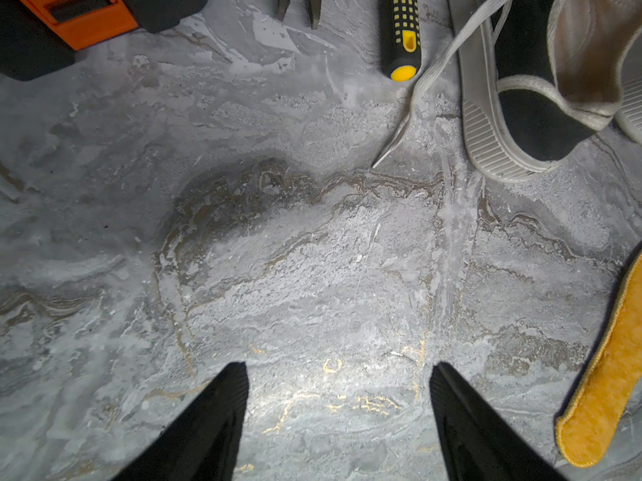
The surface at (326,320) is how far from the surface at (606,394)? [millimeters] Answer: They're about 284 millimeters apart.
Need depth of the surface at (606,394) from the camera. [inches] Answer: I'd estimate 9.6 inches.
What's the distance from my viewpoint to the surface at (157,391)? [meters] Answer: Its depth is about 0.186 meters.
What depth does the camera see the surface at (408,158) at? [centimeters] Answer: 21.2 centimeters.
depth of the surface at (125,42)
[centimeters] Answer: Somewhere near 17.5 centimeters.
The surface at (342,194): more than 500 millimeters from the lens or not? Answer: No
